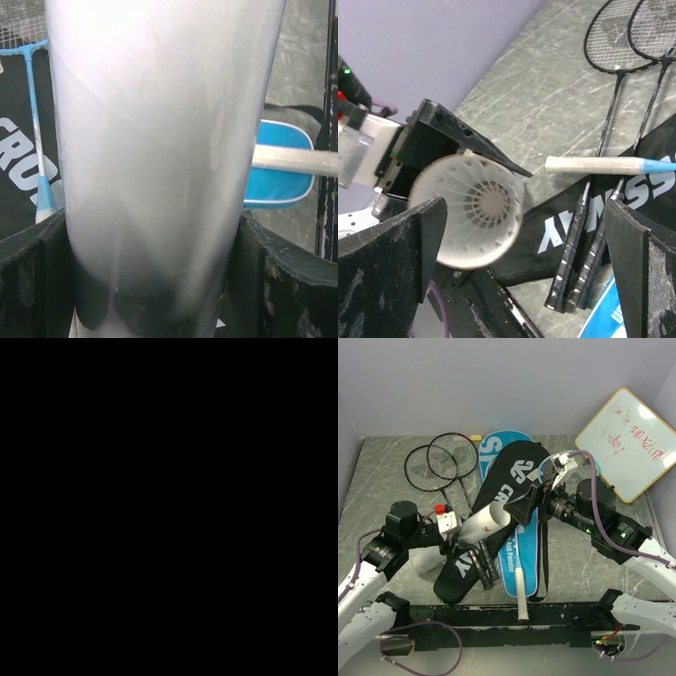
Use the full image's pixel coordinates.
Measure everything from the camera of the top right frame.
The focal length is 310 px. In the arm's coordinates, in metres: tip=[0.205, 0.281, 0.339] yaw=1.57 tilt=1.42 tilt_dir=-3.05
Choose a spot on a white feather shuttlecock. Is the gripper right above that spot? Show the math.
White feather shuttlecock: at (482, 204)
Going straight down, the gripper lands at: (654, 289)
Offset right in the image ≈ -0.041 m
Offset up in the image ≈ 0.015 m
Image right, in the arm's axes = (cos(yaw), sin(yaw)) = (cos(1.57), sin(1.57)) = (0.001, 1.000)
Image up, in the arm's axes = (-sin(yaw), cos(yaw)) = (-1.000, 0.001)
Move = offset right × image right + offset up × image up = -0.041 × (0.001, 1.000) + 0.015 × (-1.000, 0.001) = (-0.015, -0.041) m
New position = tip + move = (0.205, 0.281) + (-0.015, -0.041) = (0.190, 0.240) m
Distance to move = √((-0.015)² + (-0.041)²) = 0.044 m
Lined up (within 0.02 m)? 0.044 ≥ 0.02, so no
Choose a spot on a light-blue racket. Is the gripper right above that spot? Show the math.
Light-blue racket: at (655, 167)
Going straight down, the gripper lands at: (654, 289)
Offset right in the image ≈ 0.034 m
Offset up in the image ≈ 0.156 m
Image right, in the arm's axes = (cos(yaw), sin(yaw)) = (cos(1.57), sin(1.57)) = (0.001, 1.000)
Image up, in the arm's axes = (-sin(yaw), cos(yaw)) = (-1.000, 0.001)
Move = offset right × image right + offset up × image up = 0.034 × (0.001, 1.000) + 0.156 × (-1.000, 0.001) = (-0.156, 0.034) m
New position = tip + move = (0.205, 0.281) + (-0.156, 0.034) = (0.049, 0.315) m
Distance to move = √((-0.156)² + 0.034²) = 0.160 m
Lined up (within 0.02 m)? 0.160 ≥ 0.02, so no
